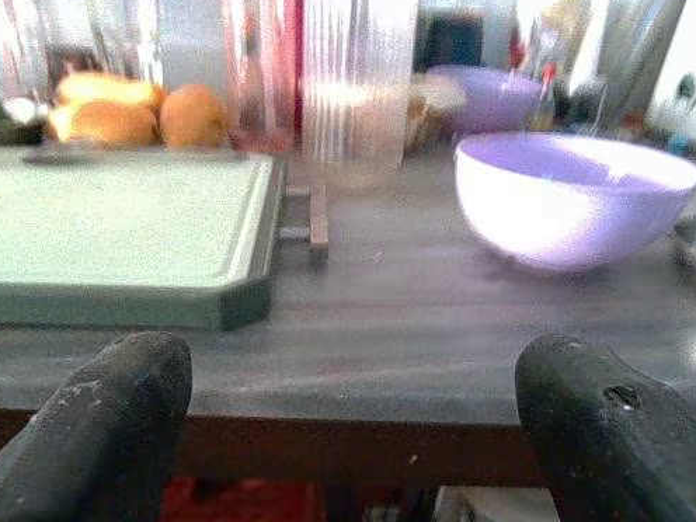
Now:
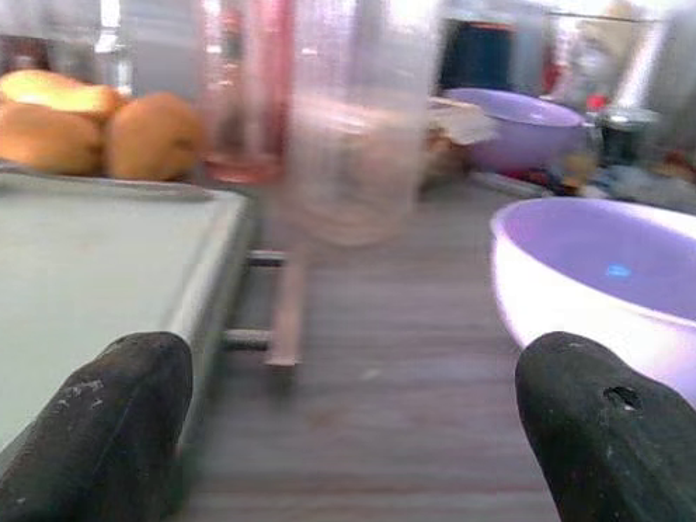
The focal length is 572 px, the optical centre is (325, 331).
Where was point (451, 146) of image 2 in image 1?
[432, 112]
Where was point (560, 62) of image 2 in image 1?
[524, 41]
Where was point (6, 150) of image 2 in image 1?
[84, 134]
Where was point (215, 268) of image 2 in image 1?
[263, 198]
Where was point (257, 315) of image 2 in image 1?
[298, 222]
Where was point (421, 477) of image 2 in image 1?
[415, 302]
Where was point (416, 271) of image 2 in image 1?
[407, 202]
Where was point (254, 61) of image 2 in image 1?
[266, 56]
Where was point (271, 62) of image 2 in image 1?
[284, 53]
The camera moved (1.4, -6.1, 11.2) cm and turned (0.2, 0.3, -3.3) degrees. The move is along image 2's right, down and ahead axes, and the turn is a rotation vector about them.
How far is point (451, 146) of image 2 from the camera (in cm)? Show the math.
Same point in image 1: (432, 112)
Lens distortion: small
With the camera's turn undone = (432, 112) rotated by (-0.2, -0.3, 3.3) degrees = (441, 121)
Parallax in y = 121 - 146 = -25 px
Pixels from centre = 121 - 331 = -210 px
Depth = (focal length × move down - pixels from centre × move ahead) / parallax = (572 × (-6.1) - (-210) × 11.2) / (-25) = (-3489.2 - (-2352)) / (-25) = -1137.2 / (-25) = 45.5 cm
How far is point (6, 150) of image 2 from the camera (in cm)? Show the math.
Same point in image 1: (84, 134)
Lens distortion: small
With the camera's turn undone = (84, 134) rotated by (-0.2, -0.3, 3.3) degrees = (92, 122)
Parallax in x = 92 - 6 = 86 px
Pixels from centre = 92 - 325 = -233 px
Depth = (focal length × move right - pixels from centre × move ahead) / parallax = (572 × 1.4 - (-233) × 11.2) / 86 = (800.8 - (-2609.6)) / 86 = 3410.4 / 86 = 39.7 cm
